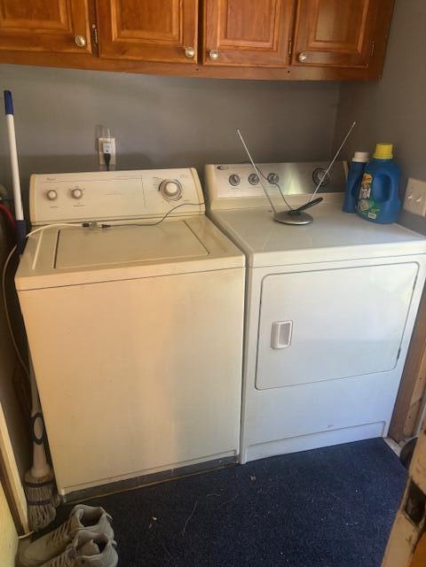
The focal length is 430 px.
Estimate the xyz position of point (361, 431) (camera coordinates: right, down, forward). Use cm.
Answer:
(64, 64, 188)

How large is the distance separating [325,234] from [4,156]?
1327mm

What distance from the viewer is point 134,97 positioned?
1871mm

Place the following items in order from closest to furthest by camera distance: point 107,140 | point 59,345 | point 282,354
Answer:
point 59,345 → point 282,354 → point 107,140

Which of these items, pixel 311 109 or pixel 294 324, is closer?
pixel 294 324

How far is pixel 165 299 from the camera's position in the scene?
53.9 inches

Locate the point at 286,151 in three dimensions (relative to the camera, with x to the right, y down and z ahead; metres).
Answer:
(0.37, -0.66, 2.16)

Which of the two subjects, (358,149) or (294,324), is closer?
(294,324)

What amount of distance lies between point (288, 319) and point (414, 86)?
3.27 feet

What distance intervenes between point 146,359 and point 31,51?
1.08 meters

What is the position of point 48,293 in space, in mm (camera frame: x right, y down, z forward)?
(-477, 30, 1252)

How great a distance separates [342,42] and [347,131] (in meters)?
0.46

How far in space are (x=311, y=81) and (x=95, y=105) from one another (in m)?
1.01

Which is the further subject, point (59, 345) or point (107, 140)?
point (107, 140)

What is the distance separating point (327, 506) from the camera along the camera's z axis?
1595 millimetres

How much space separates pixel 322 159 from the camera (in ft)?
7.32

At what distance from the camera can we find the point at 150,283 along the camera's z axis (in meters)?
1.34

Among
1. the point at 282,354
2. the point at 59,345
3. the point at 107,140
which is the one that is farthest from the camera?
the point at 107,140

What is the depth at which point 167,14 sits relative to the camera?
1477mm

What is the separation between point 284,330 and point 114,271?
62cm

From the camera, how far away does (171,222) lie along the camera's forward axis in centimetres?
175

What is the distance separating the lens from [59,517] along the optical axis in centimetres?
154

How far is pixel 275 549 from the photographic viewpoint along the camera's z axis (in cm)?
144
